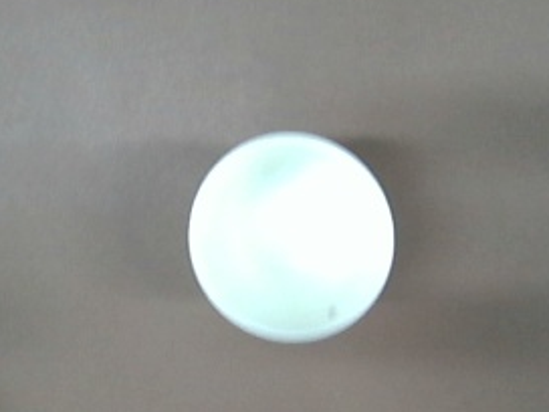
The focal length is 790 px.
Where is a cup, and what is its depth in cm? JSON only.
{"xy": [291, 233], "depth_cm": 34.2}
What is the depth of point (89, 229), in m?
0.385
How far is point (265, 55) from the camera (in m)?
0.362
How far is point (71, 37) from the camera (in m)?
0.368
